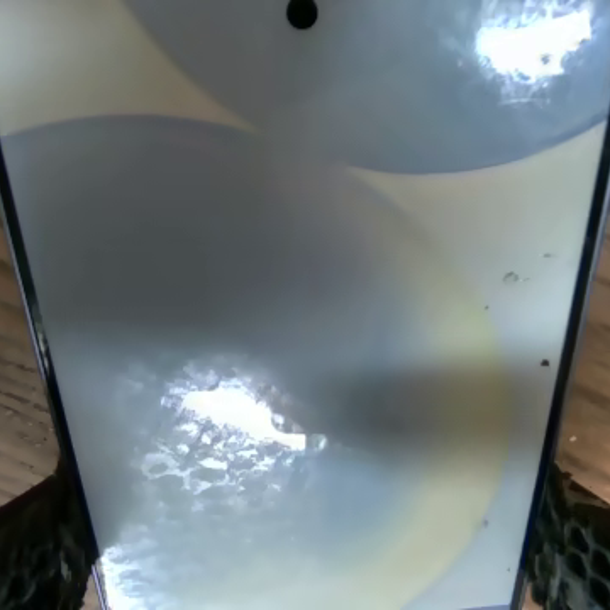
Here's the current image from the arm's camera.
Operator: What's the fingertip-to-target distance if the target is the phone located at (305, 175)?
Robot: about 5.6 cm
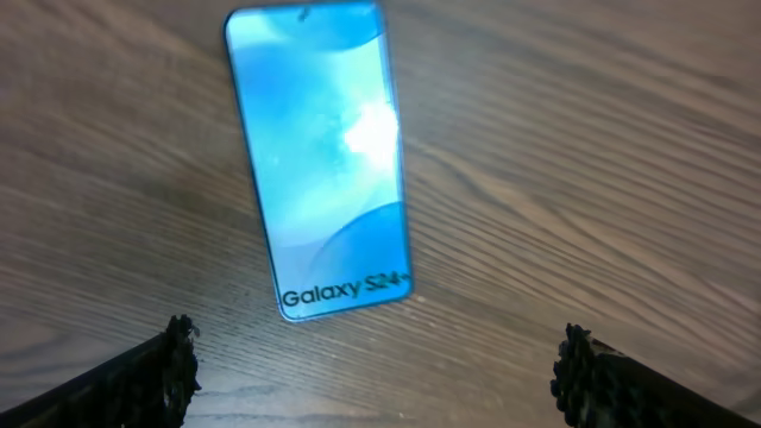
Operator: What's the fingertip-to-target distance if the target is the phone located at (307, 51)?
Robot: about 14.7 cm
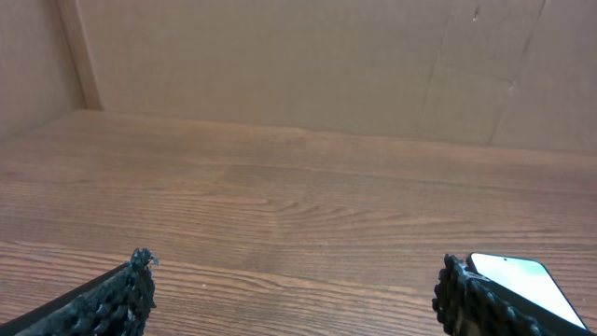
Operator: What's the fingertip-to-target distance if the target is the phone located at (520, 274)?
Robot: about 32.0 cm
